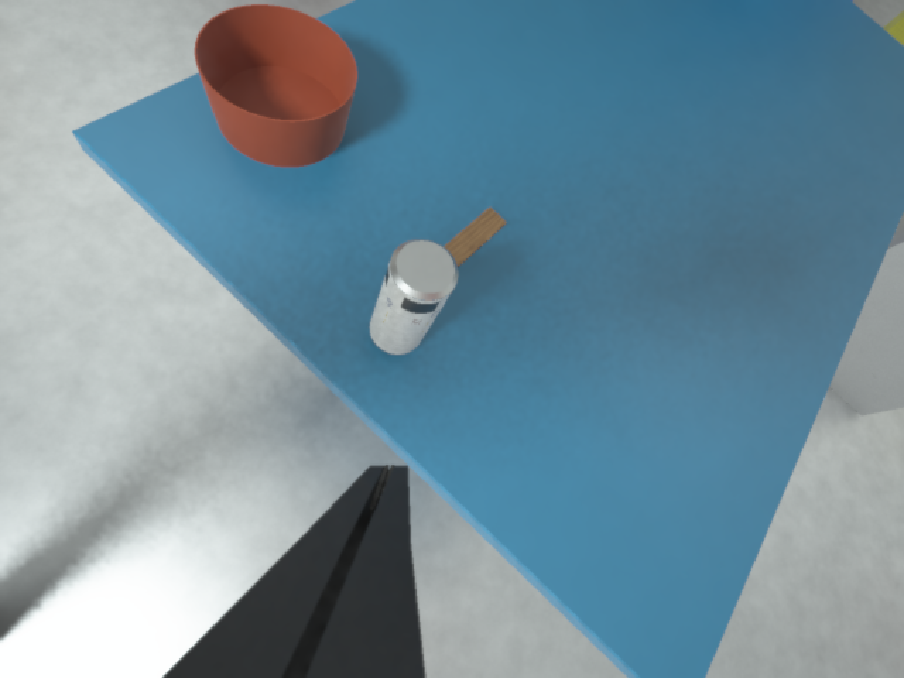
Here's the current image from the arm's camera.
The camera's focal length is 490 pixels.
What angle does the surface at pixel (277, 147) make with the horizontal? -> 84°
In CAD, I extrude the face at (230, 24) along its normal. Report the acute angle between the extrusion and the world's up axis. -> 85°
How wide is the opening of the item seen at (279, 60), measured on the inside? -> 15 cm
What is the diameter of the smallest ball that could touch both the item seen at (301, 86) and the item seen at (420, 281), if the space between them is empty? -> 17 cm
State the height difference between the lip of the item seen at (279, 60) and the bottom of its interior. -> 7 cm
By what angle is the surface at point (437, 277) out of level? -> 0°
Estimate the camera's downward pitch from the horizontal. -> 64°
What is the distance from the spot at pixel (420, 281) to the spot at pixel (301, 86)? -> 34 cm
